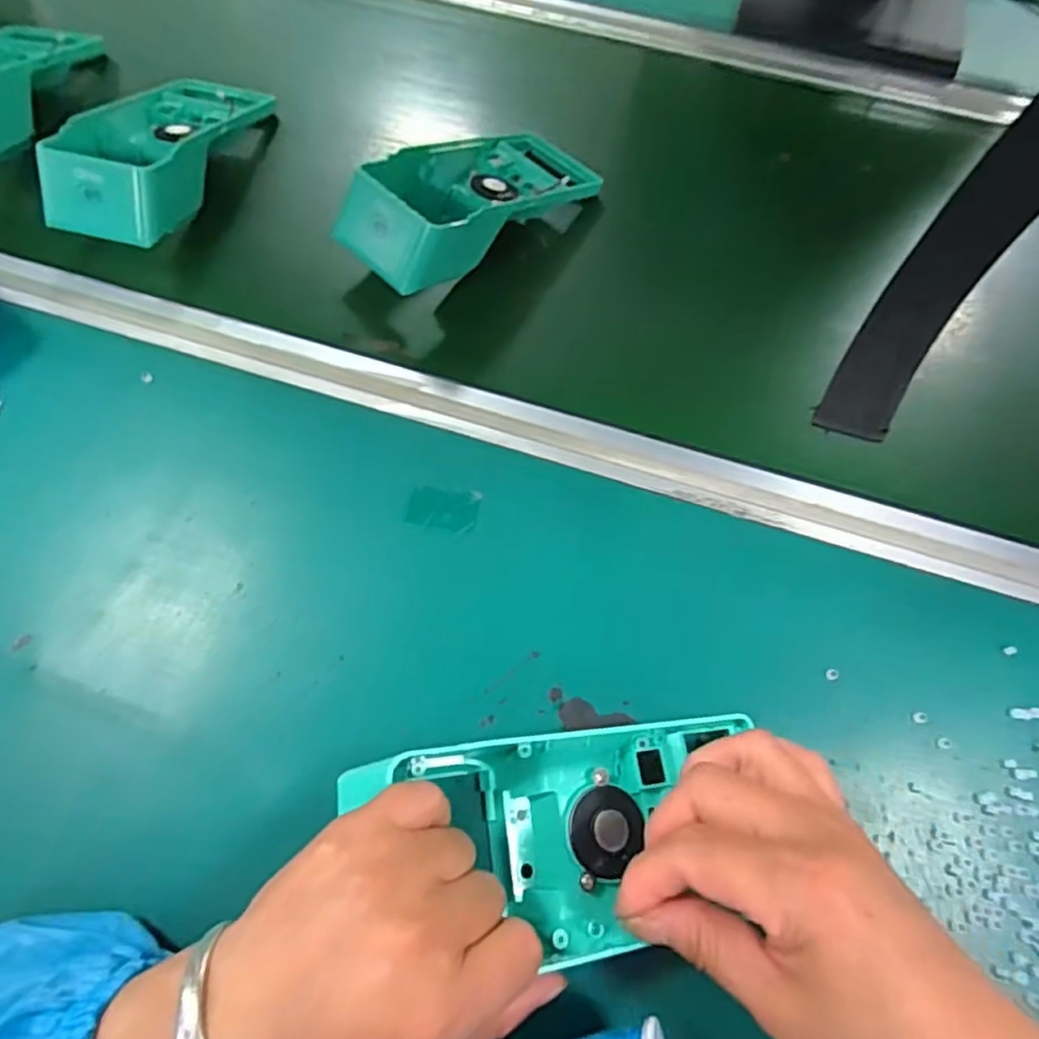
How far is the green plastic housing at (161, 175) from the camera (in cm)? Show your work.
Edge pixels: (40, 193), (275, 108)
Actual size ≈ 17.6 cm
Size in pixels = sqrt((275 - 40)^2 + (193 - 108)^2) = 250 px
Focal length ≈ 630 px
Distance from the camera = focal length * actual size / size in pixels = 630 * 17.6 / 250 = 44.4 cm
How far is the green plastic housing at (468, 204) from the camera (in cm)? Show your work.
Edge pixels: (360, 261), (553, 144)
Actual size ≈ 15.4 cm
Size in pixels = sqrt((553 - 360)^2 + (261 - 144)^2) = 226 px
Distance from the camera = focal length * actual size / size in pixels = 630 * 15.4 / 226 = 42.9 cm
